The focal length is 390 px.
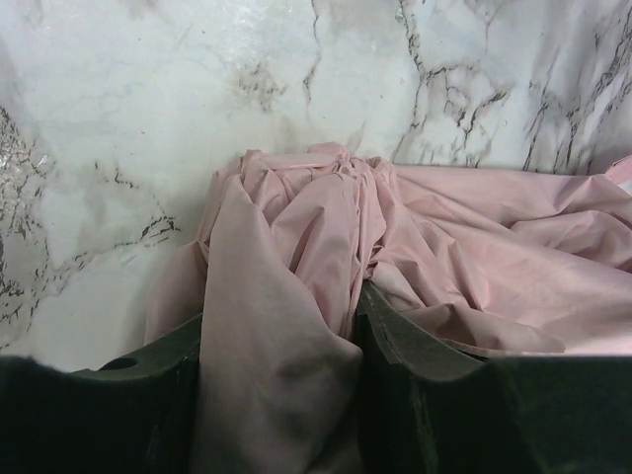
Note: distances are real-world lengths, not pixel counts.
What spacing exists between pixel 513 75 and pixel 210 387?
0.177 metres

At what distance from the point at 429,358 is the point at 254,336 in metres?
0.039

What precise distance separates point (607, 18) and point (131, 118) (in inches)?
8.53

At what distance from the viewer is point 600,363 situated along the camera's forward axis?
0.033 metres

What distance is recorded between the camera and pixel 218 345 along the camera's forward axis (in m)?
0.086

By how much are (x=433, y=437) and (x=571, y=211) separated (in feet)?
0.606

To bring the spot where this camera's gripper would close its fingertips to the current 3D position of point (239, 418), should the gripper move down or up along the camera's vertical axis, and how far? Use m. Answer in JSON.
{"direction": "down", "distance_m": 0.019}

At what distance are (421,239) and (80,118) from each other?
0.125 m

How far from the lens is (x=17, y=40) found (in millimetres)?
108

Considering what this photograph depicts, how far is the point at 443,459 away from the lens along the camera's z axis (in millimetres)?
43

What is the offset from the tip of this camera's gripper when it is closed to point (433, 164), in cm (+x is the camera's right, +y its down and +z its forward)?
(5.6, -5.2, 2.1)

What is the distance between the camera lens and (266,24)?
13.0 cm

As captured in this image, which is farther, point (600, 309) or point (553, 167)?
point (553, 167)

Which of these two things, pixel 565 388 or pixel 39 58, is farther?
pixel 39 58

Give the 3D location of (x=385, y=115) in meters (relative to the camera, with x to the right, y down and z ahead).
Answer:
(0.027, -0.050, 0.155)

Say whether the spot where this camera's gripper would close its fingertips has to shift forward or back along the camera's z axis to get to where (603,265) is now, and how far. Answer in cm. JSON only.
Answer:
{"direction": "forward", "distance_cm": 3.2}

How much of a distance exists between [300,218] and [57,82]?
8.3 cm

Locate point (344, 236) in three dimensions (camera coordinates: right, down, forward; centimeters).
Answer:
(0.8, -0.1, 11.7)

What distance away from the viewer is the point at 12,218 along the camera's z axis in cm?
11.9

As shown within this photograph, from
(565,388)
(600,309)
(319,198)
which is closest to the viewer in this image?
(565,388)

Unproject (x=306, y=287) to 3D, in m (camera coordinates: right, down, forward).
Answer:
(-0.003, 0.013, 0.100)

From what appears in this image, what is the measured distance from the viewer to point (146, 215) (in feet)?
0.438

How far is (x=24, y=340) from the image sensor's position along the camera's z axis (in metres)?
0.130

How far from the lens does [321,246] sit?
0.114 m

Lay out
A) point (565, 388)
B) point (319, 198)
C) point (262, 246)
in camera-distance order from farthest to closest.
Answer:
point (319, 198) → point (262, 246) → point (565, 388)

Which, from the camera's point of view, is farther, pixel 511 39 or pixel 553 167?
pixel 553 167

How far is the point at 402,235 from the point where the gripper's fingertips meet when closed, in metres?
0.044
